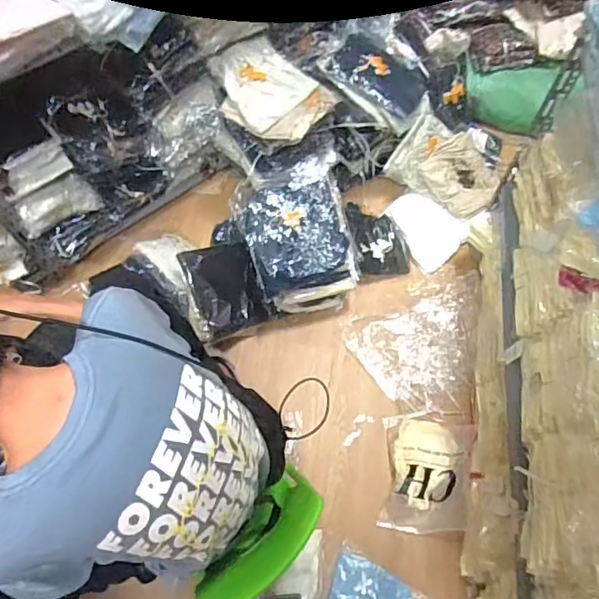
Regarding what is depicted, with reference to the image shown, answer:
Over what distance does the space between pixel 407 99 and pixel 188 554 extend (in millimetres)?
1473

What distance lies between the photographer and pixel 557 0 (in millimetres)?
2070

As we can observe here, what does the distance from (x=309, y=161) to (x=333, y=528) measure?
3.454ft

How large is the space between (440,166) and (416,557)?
4.195 ft

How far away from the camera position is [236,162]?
5.789 ft

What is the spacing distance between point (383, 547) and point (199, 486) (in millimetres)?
840

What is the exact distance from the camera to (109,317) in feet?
2.44

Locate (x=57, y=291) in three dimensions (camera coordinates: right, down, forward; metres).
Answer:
(-0.827, -0.027, 1.741)

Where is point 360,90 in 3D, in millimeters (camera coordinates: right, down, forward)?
(194, -667, 1621)

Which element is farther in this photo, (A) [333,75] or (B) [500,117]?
(B) [500,117]

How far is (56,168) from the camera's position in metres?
1.47

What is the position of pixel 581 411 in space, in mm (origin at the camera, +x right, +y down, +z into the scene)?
(480, 191, 867)

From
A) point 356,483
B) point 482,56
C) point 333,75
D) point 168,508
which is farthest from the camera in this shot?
point 482,56

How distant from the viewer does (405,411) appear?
1524 mm

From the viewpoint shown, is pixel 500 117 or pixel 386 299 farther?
pixel 500 117

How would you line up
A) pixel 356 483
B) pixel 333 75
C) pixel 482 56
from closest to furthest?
1. pixel 356 483
2. pixel 333 75
3. pixel 482 56

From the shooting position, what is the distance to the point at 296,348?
160.2 cm

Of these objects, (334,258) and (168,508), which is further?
(334,258)

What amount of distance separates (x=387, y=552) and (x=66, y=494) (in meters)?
0.99

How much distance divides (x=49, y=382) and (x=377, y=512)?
1.04 metres

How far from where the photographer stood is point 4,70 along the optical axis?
3.532 ft

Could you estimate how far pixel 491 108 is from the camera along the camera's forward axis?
2093 millimetres

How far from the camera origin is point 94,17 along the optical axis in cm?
108.4
